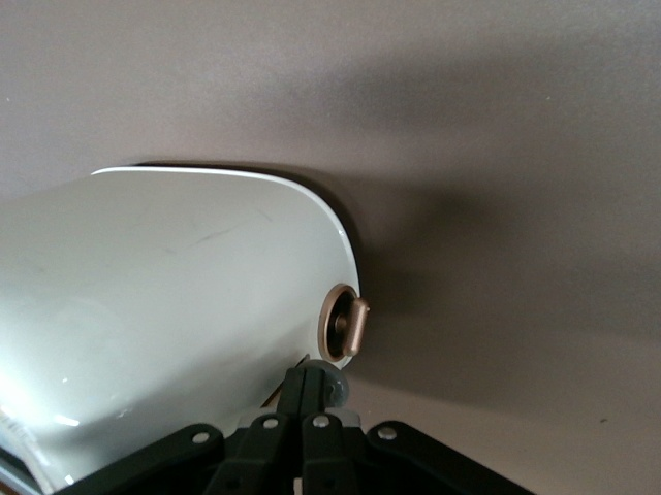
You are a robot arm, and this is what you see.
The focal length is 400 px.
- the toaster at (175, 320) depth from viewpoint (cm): 14
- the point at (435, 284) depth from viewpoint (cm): 22
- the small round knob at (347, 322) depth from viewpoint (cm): 21
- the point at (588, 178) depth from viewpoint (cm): 16
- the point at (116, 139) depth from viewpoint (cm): 29
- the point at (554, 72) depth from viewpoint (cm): 15
